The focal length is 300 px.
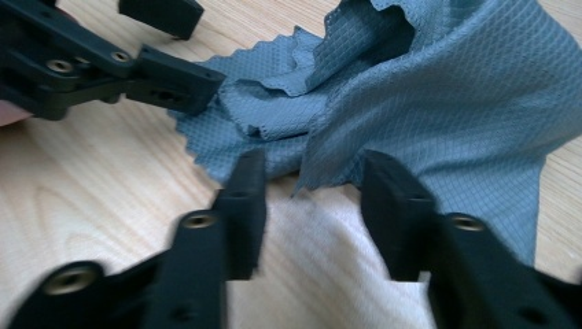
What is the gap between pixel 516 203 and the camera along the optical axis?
0.105m

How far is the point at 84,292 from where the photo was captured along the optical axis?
5.2cm

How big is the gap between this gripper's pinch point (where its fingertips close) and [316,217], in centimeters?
2.1

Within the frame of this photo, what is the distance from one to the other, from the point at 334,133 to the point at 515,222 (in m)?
0.070

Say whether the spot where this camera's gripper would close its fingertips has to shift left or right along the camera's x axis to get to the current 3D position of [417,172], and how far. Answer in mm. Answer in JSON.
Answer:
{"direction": "right", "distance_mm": 38}

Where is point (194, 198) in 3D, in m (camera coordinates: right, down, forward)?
(-0.042, 0.015, 0.129)

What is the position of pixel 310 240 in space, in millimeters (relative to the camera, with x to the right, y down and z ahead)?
(8, 31, 120)

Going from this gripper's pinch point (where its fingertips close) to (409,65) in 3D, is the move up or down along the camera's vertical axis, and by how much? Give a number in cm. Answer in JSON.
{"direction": "up", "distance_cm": 3.6}

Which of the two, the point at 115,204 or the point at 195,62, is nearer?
the point at 115,204

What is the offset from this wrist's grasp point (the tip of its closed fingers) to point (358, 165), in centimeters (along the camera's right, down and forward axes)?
(1.7, -0.6, 0.2)

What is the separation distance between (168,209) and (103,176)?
1.45 inches

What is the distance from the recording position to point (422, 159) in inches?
4.27

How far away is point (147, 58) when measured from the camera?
0.116m

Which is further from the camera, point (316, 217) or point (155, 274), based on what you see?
point (316, 217)

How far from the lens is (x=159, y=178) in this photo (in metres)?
0.135

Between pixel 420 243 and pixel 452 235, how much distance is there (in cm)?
1.1

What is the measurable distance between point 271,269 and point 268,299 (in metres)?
0.011

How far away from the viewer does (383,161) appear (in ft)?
0.292

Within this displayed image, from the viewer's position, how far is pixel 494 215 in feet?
0.334

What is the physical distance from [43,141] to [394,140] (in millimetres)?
163

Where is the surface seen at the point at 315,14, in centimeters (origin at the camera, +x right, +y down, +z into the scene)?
(1.6, -9.9, 19.5)

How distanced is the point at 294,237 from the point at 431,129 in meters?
0.066

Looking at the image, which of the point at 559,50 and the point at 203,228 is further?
the point at 559,50

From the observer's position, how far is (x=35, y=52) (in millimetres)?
95

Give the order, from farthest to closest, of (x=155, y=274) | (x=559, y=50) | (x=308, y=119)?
(x=308, y=119), (x=559, y=50), (x=155, y=274)

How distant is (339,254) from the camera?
0.386 ft

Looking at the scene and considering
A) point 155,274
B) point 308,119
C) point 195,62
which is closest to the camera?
point 155,274
